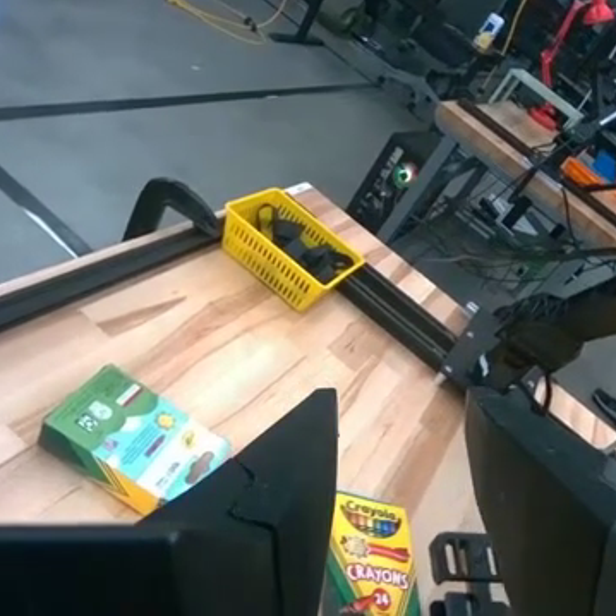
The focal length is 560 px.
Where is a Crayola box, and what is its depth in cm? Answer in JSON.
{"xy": [119, 433], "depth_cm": 40.0}
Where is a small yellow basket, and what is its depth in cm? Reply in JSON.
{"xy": [247, 246], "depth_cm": 64.3}
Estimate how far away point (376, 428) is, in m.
0.584
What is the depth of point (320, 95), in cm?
386.7
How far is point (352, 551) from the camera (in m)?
0.428
